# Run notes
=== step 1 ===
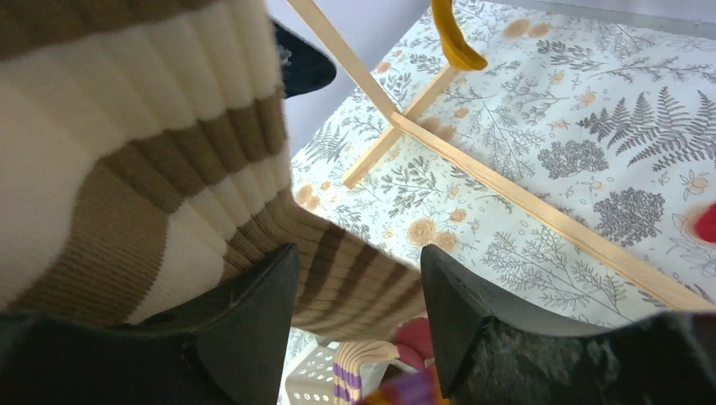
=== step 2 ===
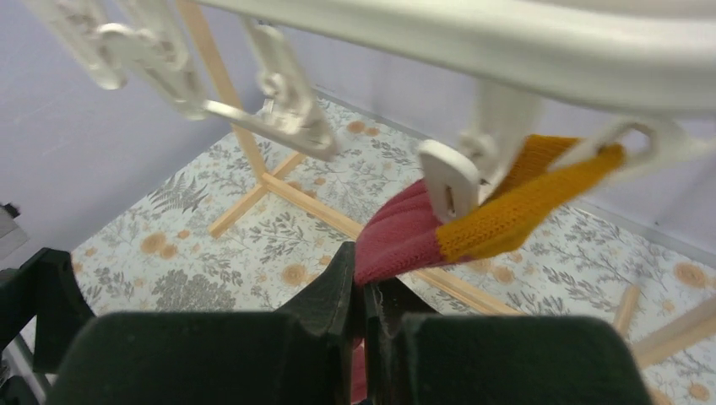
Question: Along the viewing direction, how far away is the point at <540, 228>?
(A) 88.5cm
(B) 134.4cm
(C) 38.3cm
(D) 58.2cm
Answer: (D)

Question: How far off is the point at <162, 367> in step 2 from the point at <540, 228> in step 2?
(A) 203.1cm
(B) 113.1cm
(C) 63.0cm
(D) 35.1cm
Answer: (C)

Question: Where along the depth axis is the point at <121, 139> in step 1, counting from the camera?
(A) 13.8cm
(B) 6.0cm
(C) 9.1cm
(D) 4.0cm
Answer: (C)

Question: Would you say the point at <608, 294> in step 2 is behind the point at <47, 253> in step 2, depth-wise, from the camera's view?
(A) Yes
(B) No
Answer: (A)

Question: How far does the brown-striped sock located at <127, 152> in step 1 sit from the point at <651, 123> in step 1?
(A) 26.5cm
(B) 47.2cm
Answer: (B)

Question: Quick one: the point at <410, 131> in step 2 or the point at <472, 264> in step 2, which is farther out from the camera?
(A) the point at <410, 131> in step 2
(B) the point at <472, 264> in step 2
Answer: (A)

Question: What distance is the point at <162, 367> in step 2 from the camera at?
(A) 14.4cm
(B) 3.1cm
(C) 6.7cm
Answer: (B)

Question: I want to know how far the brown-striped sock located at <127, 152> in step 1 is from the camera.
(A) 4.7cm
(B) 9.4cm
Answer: (B)

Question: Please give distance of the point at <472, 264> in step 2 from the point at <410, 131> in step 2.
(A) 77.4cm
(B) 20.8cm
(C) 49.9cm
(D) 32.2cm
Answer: (D)

